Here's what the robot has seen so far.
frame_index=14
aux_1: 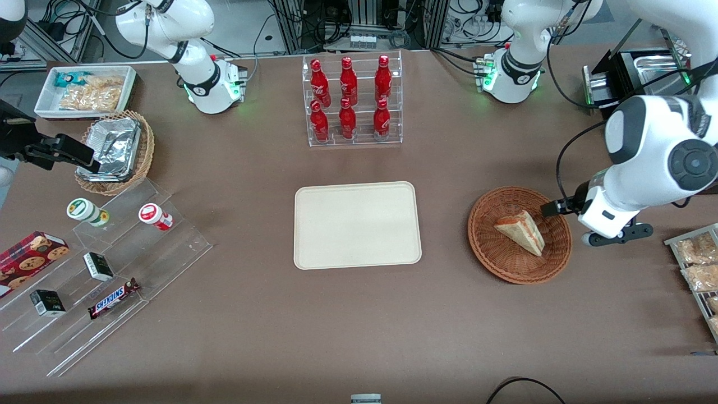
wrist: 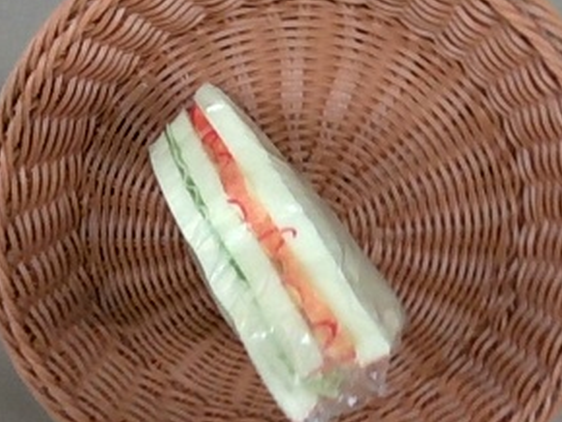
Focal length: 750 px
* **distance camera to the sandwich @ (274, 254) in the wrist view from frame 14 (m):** 0.296
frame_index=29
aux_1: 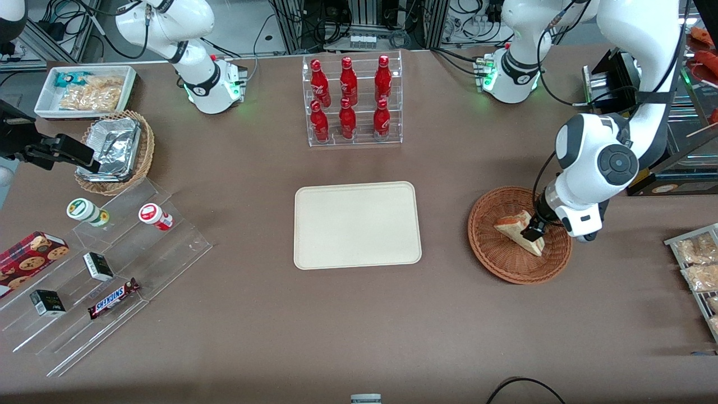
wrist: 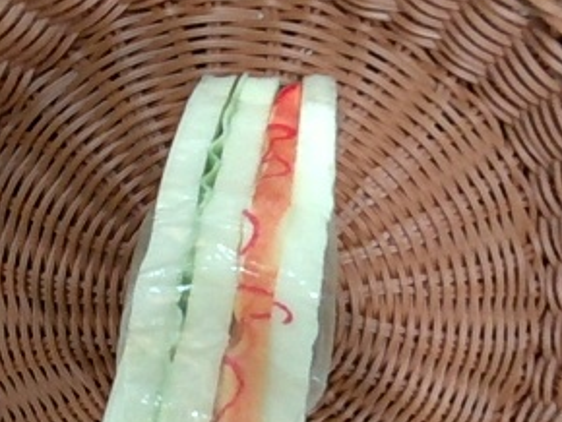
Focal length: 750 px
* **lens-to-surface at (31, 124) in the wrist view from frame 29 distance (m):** 0.272
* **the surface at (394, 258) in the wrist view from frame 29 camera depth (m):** 0.272
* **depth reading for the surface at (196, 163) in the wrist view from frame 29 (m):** 0.222
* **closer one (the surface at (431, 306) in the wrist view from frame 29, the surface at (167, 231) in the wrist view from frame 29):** surface at (167, 231) in the wrist view from frame 29
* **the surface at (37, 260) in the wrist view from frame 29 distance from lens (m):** 0.275
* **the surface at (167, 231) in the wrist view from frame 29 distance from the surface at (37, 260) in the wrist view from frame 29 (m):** 0.089
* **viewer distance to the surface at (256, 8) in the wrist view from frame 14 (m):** 0.352
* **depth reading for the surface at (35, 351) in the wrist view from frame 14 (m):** 0.357
